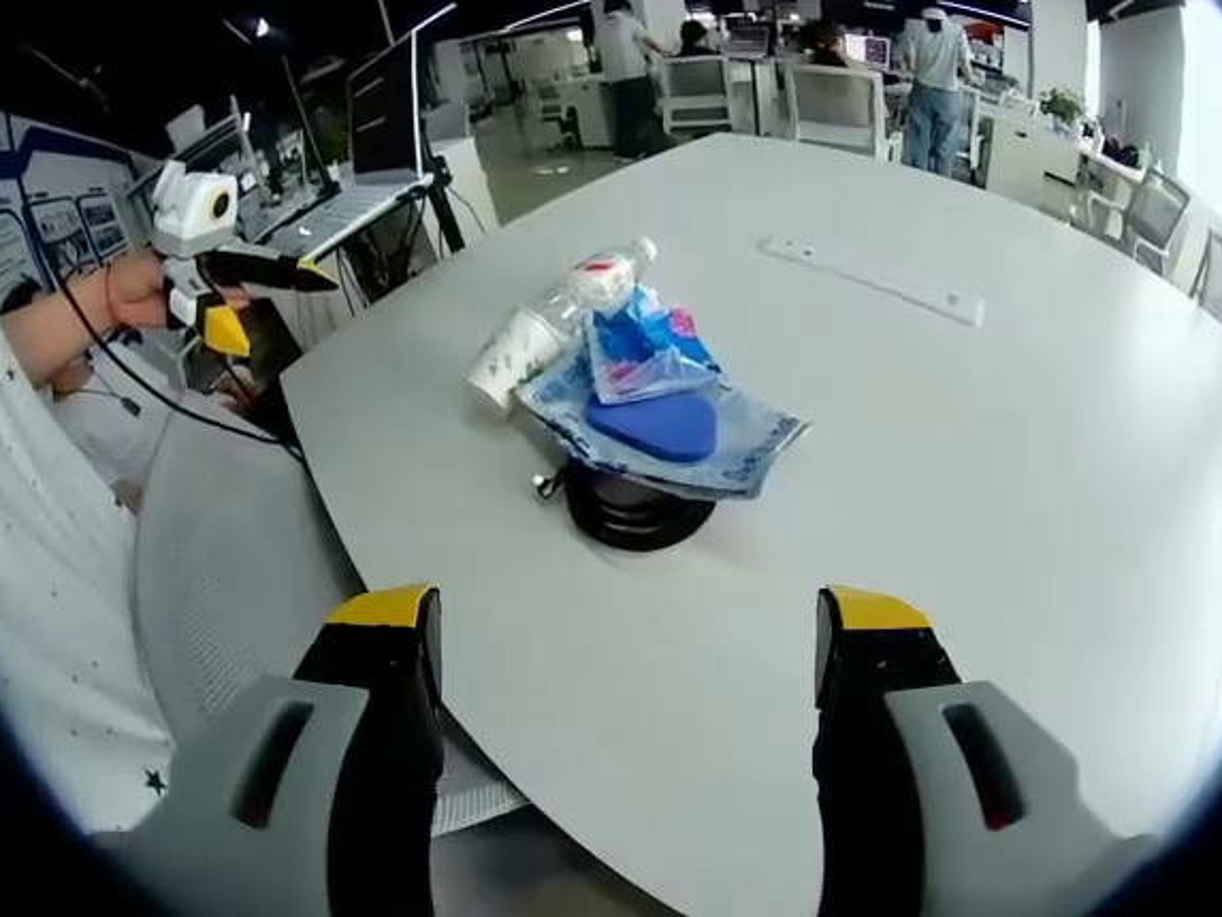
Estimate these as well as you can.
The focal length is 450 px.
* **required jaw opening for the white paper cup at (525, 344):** 2in
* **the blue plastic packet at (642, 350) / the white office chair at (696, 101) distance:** 111in
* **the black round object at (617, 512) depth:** 12in
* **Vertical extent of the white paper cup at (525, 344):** 3in
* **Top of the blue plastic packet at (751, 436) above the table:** 2in
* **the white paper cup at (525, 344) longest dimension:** 3in
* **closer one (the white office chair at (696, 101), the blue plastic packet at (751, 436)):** the blue plastic packet
